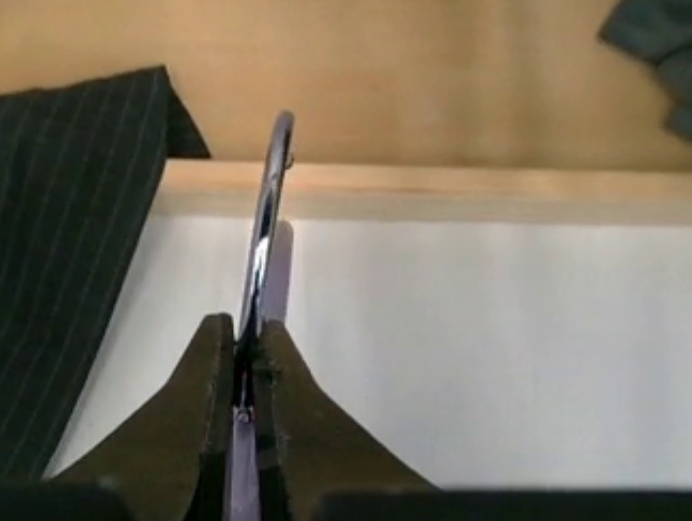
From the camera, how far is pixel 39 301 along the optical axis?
1.362 feet

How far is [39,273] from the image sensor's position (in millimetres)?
413

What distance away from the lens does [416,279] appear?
0.489 m

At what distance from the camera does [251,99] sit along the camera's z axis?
49.6 cm

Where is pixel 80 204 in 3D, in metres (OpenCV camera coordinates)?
(-0.136, -0.029, 0.417)

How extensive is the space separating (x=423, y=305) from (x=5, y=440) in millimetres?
238

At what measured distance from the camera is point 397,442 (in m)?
0.463

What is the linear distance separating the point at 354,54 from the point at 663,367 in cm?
25.8

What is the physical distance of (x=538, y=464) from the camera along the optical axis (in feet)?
1.552

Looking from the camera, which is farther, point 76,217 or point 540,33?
point 540,33

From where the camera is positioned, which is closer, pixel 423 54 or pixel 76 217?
pixel 76 217

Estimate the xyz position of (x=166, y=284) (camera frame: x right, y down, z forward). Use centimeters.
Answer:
(-10.1, 1.3, 46.3)

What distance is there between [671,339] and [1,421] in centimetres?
37.7

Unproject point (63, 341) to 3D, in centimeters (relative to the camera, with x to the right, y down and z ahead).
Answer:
(-14.8, 4.3, 42.6)

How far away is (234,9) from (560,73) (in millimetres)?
207

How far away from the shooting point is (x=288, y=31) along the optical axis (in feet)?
1.676

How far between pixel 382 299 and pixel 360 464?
39.7 cm

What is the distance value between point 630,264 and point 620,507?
0.502 m

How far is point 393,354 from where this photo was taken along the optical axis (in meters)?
0.475

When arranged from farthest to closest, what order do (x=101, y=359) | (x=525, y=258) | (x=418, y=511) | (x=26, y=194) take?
(x=525, y=258)
(x=101, y=359)
(x=26, y=194)
(x=418, y=511)

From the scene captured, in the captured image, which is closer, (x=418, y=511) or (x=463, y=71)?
(x=418, y=511)

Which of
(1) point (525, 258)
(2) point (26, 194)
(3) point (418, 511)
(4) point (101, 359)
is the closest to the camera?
(3) point (418, 511)

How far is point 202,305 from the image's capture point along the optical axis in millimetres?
463
